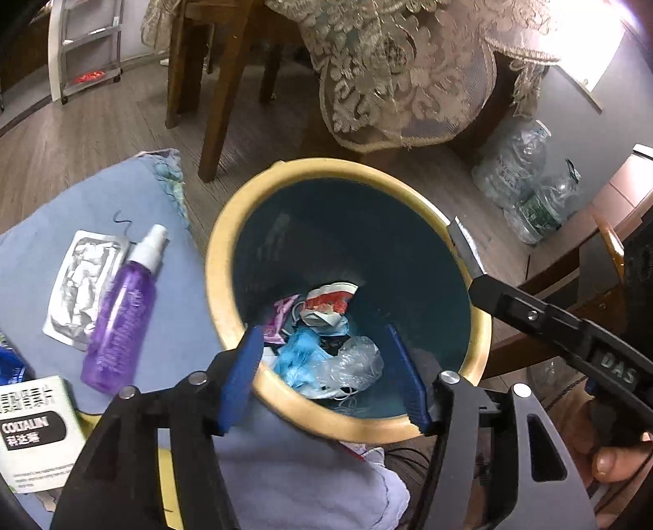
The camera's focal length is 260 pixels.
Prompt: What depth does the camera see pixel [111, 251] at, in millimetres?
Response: 146 mm

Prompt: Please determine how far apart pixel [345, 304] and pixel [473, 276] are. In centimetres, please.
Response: 26.0 cm

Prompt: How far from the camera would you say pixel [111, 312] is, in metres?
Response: 0.114 m

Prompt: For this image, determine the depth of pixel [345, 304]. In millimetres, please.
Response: 376 mm

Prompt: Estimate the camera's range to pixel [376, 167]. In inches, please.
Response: 11.4 in

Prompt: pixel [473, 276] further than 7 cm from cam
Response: yep

